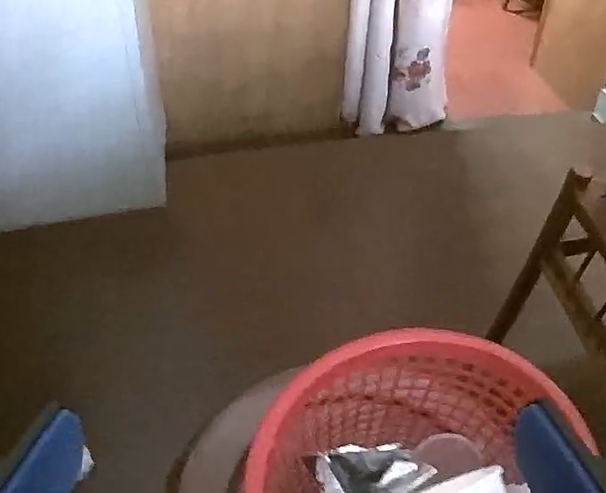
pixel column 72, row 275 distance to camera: 1040 mm.
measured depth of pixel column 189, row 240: 1130 mm.
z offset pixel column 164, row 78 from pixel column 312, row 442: 1034 mm.
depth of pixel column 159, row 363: 926 mm.
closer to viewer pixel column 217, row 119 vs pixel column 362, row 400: Pixel column 362, row 400.
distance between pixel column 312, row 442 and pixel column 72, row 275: 867 mm.
